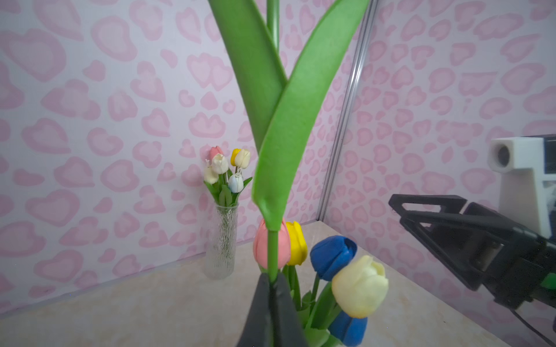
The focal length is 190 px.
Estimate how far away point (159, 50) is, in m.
0.427
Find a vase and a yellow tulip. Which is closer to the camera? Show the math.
Vase: at (219, 258), depth ≈ 51.7 cm
Yellow tulip: at (360, 283), depth ≈ 13.8 cm
Compare the depths: 13.8 < 51.7
Closer to the camera: yellow tulip
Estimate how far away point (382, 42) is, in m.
0.752
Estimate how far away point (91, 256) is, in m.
0.452
